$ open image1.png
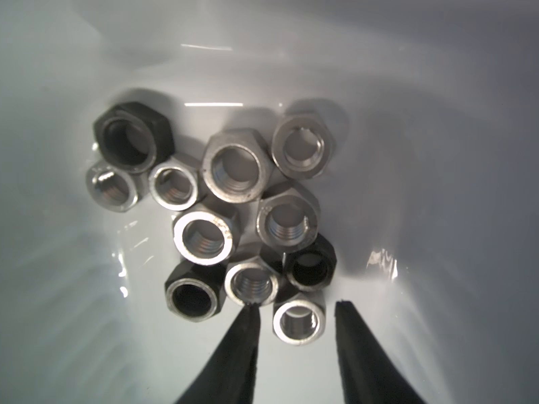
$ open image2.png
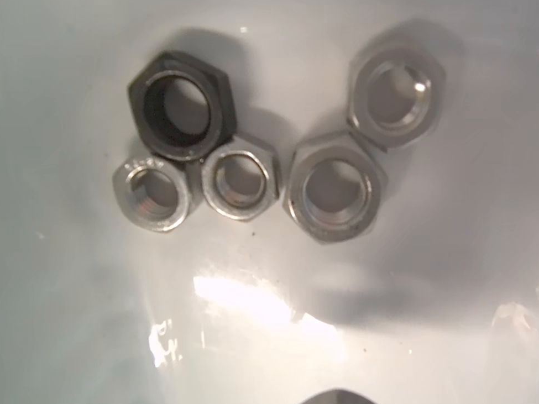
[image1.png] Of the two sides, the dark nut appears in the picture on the left.
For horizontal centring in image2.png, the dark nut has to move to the right.
